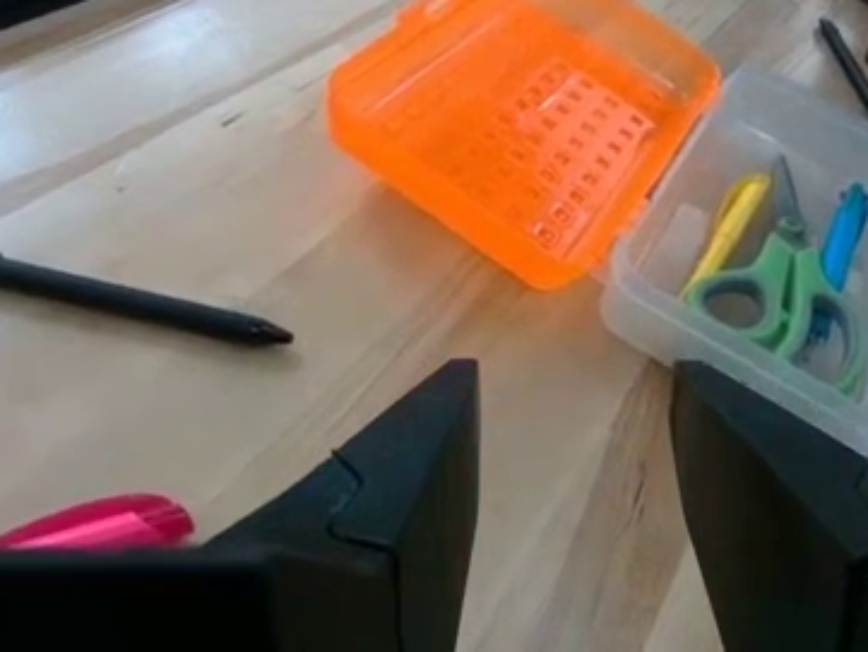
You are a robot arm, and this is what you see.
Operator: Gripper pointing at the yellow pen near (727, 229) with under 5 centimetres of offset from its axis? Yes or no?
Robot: No.
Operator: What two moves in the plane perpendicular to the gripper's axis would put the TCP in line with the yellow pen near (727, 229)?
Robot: Right by 8.9 centimetres, then down by 5.3 centimetres.
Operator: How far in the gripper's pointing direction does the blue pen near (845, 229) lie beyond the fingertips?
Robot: 28.1 centimetres.
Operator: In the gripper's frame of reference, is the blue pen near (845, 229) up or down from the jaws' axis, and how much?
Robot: Down by 6.2 centimetres.
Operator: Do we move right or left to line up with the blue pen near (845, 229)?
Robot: Right.
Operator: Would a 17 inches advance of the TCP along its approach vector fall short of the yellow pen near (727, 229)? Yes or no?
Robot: No.
